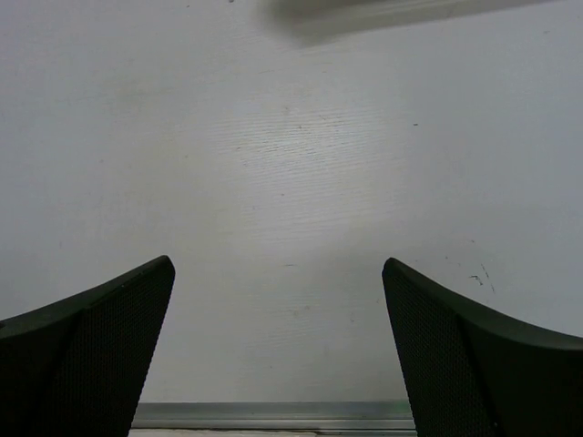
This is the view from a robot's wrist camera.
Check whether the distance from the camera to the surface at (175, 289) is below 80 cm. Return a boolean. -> True
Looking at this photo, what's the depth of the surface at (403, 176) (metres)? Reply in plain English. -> The depth of the surface at (403, 176) is 0.388 m.
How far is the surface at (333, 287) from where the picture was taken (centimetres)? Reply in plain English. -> From the lens, the surface at (333, 287) is about 39.8 cm away.
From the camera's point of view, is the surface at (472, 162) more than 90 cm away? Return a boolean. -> False
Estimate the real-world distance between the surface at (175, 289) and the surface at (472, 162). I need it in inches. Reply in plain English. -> In the real scene, the surface at (175, 289) and the surface at (472, 162) are separated by 14.4 in, point to point.
